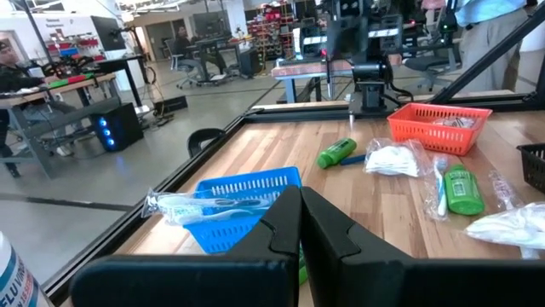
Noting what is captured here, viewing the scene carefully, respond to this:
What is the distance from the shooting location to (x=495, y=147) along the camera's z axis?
505 mm

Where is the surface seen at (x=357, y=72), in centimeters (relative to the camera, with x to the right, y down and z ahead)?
(20.5, -20.7, 67.9)

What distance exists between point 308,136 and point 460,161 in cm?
32.6

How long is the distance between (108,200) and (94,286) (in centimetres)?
267.4

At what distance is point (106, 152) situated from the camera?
338.8 cm

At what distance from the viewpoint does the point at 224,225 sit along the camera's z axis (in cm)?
33.7

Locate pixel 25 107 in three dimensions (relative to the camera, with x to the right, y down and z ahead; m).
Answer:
(-2.691, -0.521, 2.961)

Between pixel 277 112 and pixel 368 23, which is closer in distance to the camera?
pixel 368 23

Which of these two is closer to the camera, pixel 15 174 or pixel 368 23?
pixel 368 23

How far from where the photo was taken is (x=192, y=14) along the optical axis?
466.0 centimetres

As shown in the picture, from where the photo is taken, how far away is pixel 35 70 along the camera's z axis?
9.683 feet

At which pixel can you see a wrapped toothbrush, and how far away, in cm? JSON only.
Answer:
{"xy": [200, 205], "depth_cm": 35.4}

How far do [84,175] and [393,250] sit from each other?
3.460m

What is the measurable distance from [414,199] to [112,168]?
10.395 feet

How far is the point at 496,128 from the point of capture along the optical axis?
57.4cm

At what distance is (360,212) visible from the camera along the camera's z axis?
39.7 cm

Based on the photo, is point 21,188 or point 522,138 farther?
point 21,188

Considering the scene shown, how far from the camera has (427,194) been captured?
0.410 meters
